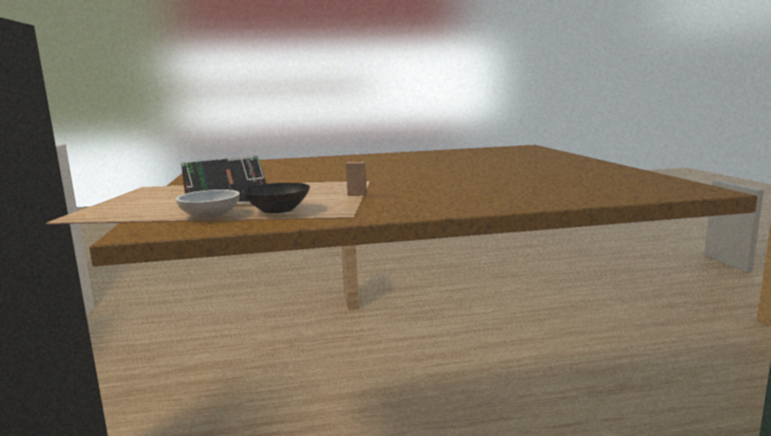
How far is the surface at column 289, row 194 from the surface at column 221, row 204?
10.0 centimetres

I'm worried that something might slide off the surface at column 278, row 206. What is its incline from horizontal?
45 deg

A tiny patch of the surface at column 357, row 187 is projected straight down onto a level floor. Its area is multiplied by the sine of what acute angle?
0 deg

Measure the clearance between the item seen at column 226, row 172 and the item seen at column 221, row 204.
12.5 centimetres

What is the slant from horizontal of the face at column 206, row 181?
55 deg

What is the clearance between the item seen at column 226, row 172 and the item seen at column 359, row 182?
19.2 centimetres

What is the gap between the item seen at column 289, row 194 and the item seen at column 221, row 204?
0.5 centimetres

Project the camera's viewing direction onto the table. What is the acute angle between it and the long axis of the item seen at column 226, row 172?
59 deg

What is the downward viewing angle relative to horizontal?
14 deg

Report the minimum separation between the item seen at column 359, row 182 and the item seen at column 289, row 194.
8.5 centimetres

